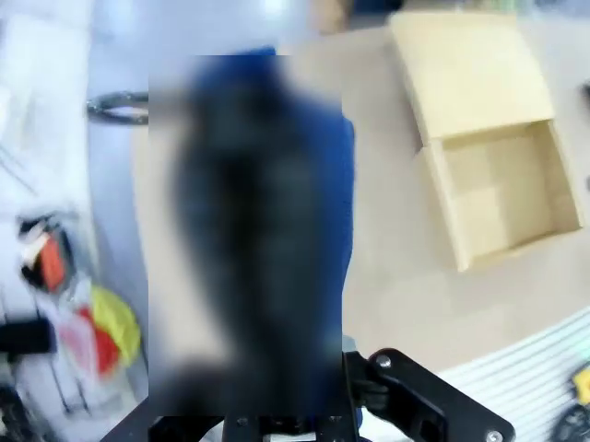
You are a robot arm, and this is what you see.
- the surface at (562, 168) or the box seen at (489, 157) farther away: the box seen at (489, 157)
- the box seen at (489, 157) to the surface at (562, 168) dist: 14 centimeters
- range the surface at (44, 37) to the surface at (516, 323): 142 centimeters
